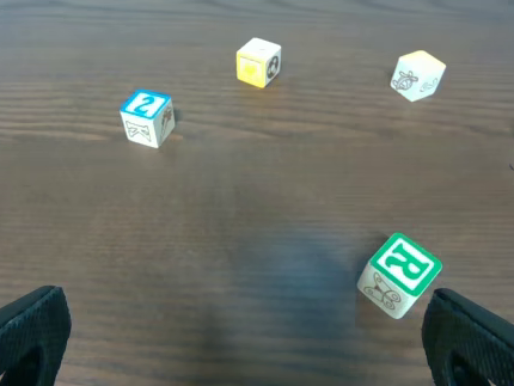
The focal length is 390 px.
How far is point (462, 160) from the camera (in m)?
0.300
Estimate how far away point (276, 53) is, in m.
0.348
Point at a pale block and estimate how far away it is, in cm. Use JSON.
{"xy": [420, 69], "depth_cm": 33.0}
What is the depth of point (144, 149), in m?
0.305
